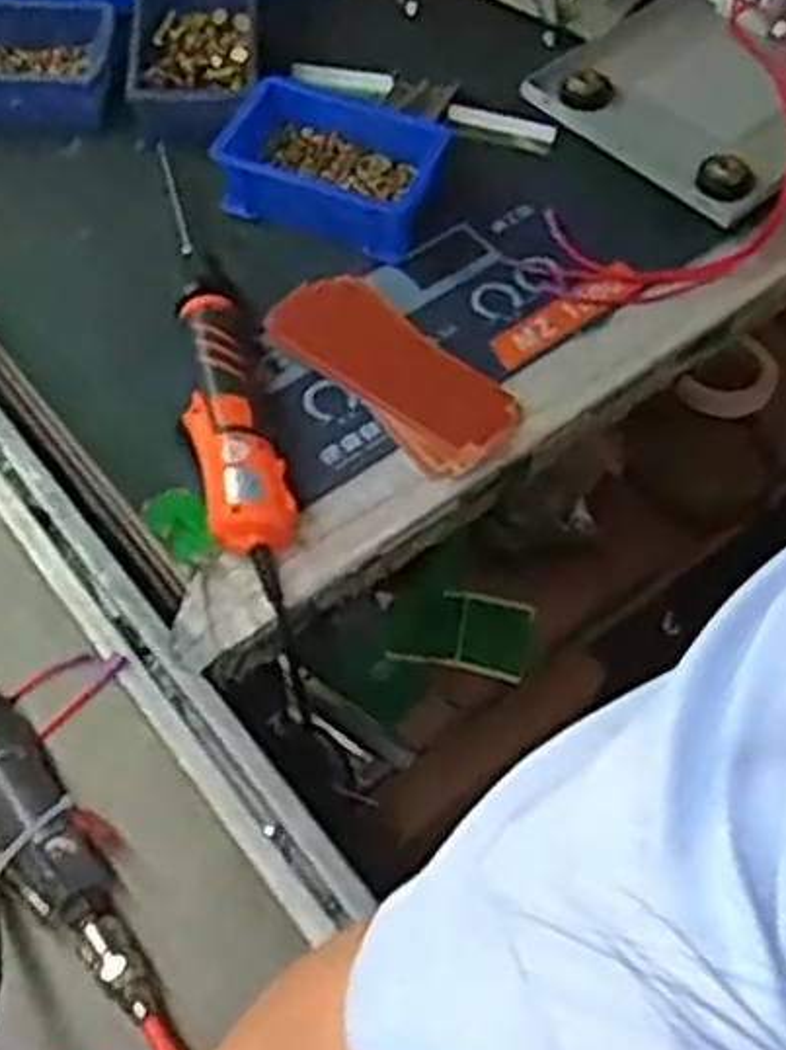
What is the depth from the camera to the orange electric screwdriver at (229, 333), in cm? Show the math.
Edges: (162, 146), (262, 564)
Actual size parallel to the image plane ≈ 27.9 cm
Size in pixels = √((262 − 162)² + (564 − 146)²) = 430 px
Focal length ≈ 1260 px
Distance = focal length × actual size / size in pixels = 1260 × 27.9 / 430 = 81.8 cm
